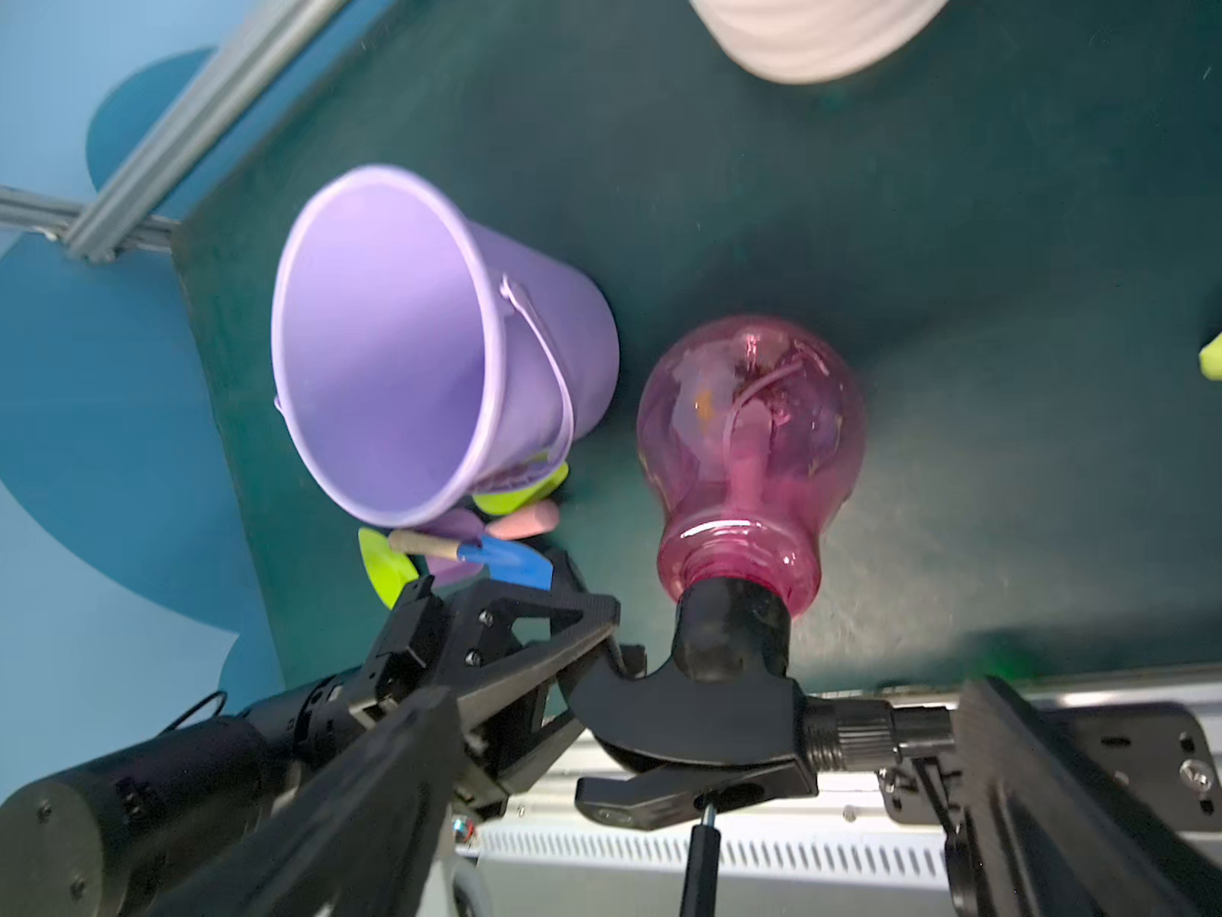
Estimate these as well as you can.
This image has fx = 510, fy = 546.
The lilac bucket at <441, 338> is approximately 0.230 meters in width.
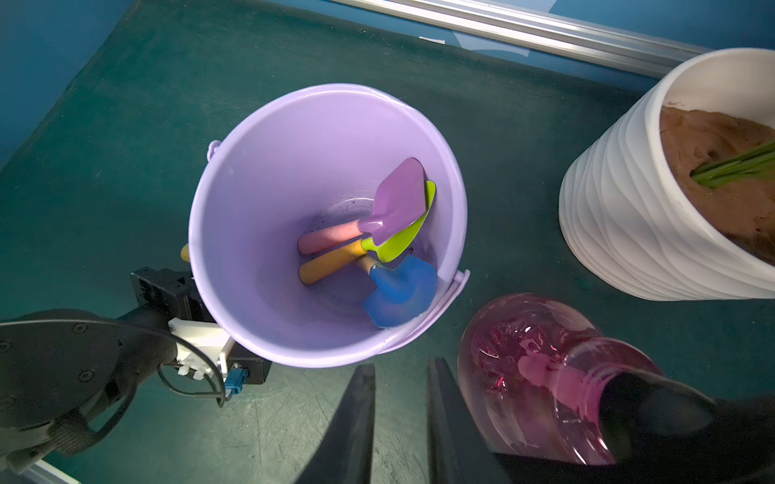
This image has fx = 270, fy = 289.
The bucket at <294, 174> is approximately 0.208 meters in width.
